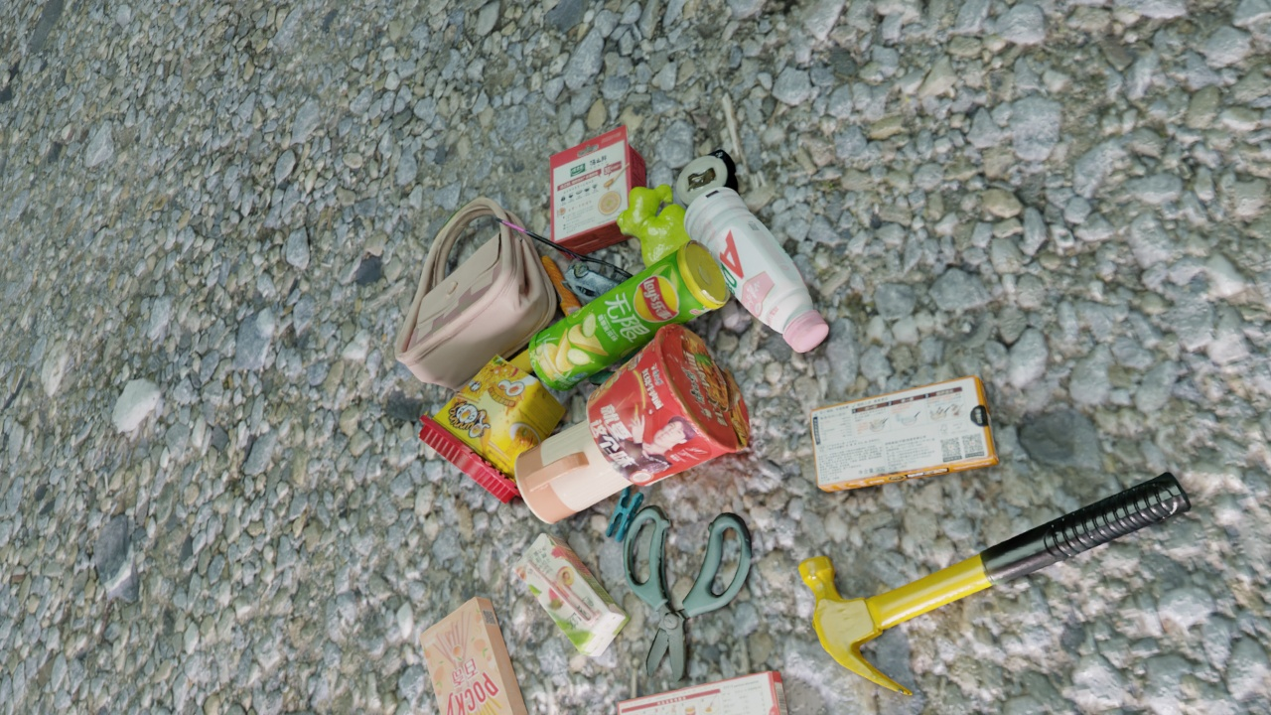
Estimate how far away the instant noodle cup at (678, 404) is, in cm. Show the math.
Edges: (612, 467), (729, 373)
Actual size ≈ 14.4 cm
Size in pixels = √((729 − 612)² + (467 − 373)²) = 150 px
Focal length ≈ 910 px
Distance = focal length × actual size ÷ size in pixels = 910 × 14.4 ÷ 150 = 87.4 cm
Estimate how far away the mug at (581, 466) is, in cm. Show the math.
Edges: (522, 497), (604, 455)
Actual size ≈ 9.2 cm
Size in pixels = √((604 − 522)² + (497 − 455)²) = 92 px
Distance = focal length × actual size ÷ size in pixels = 910 × 9.2 ÷ 92 = 91.0 cm
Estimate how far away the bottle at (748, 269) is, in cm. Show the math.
Edges: (701, 194), (815, 348)
Actual size ≈ 19.2 cm
Size in pixels = √((815 − 701)² + (348 − 194)²) = 192 px
Distance = focal length × actual size ÷ size in pixels = 910 × 19.2 ÷ 192 = 91.0 cm
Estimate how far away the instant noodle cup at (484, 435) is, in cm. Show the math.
Edges: (422, 440), (527, 353)
Actual size ≈ 14.9 cm
Size in pixels = √((527 − 422)² + (440 − 353)²) = 136 px
Distance = focal length × actual size ÷ size in pixels = 910 × 14.9 ÷ 136 = 99.7 cm
